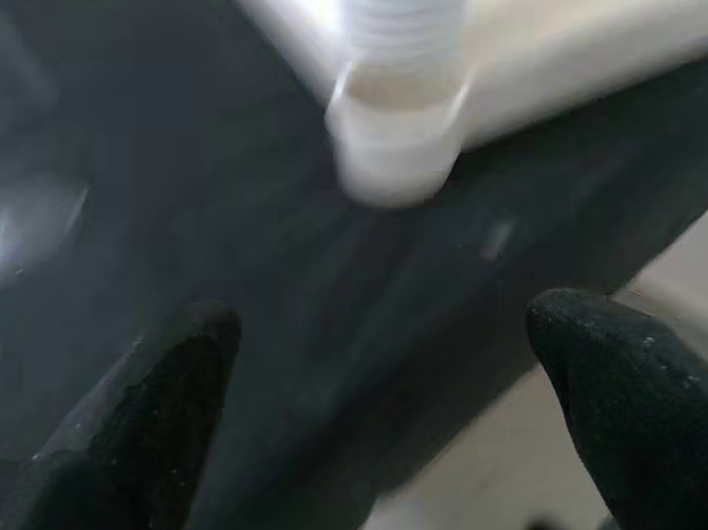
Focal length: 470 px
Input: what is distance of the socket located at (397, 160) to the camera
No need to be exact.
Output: approx. 8 inches
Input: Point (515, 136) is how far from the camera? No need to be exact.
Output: approx. 9 inches
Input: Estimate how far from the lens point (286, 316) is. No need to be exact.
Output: approx. 7 inches
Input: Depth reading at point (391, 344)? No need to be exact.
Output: approx. 7 inches
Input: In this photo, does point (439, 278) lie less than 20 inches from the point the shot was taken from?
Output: yes
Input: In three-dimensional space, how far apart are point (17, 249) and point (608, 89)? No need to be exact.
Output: approx. 13 inches
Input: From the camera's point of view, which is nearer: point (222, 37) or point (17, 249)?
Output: point (17, 249)
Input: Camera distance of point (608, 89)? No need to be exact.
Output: approx. 10 inches
